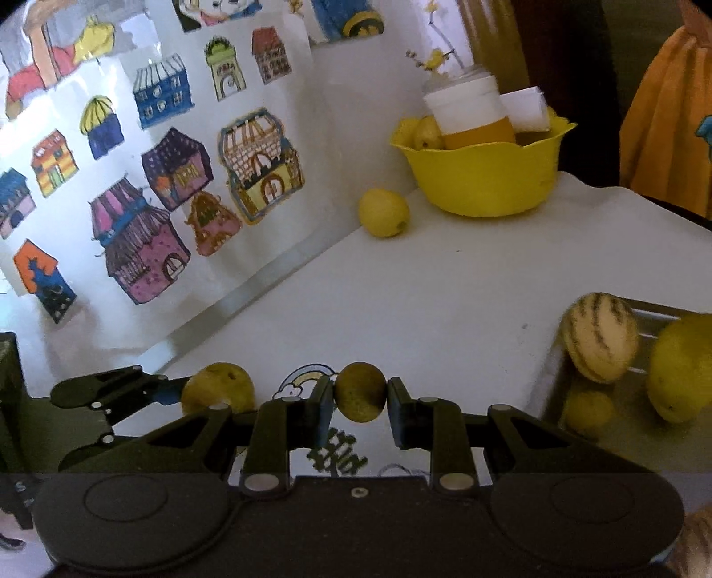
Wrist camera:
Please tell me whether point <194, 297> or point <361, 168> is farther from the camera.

Point <361, 168>

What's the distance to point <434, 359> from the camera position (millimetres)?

231 millimeters

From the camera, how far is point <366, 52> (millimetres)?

320 millimeters

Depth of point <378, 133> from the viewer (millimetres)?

378 millimeters

